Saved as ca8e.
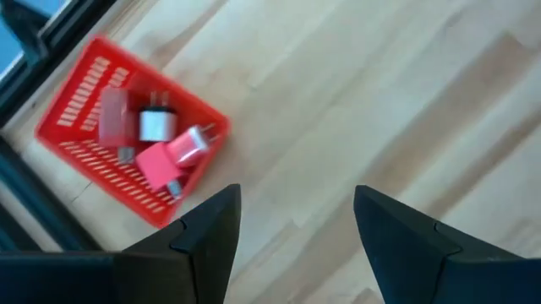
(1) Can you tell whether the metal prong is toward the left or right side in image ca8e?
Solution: Left.
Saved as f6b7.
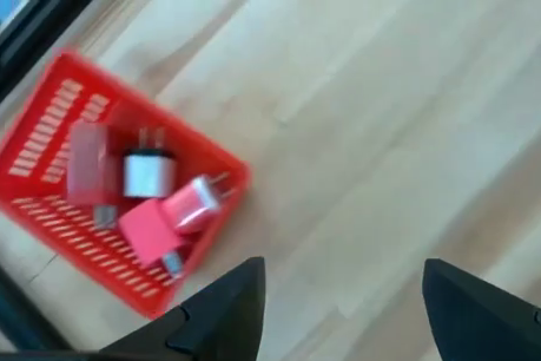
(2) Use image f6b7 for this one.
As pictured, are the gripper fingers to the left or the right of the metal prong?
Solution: Right.
